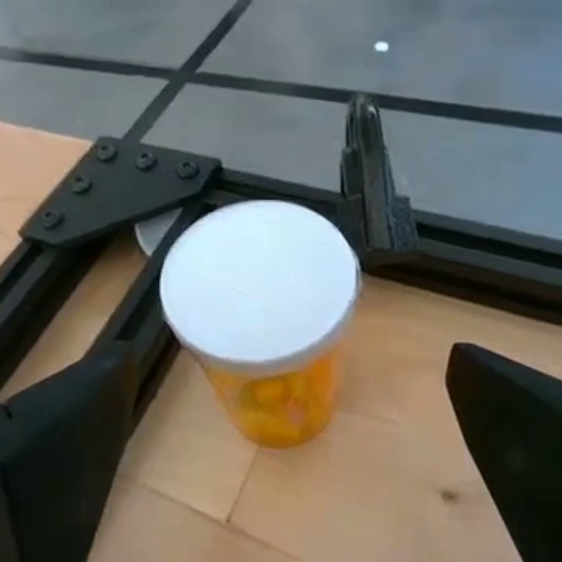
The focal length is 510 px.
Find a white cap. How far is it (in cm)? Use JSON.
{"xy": [261, 267], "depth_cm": 11.9}
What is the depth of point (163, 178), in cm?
20.6
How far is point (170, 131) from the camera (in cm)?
167.9
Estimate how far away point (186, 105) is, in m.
1.757
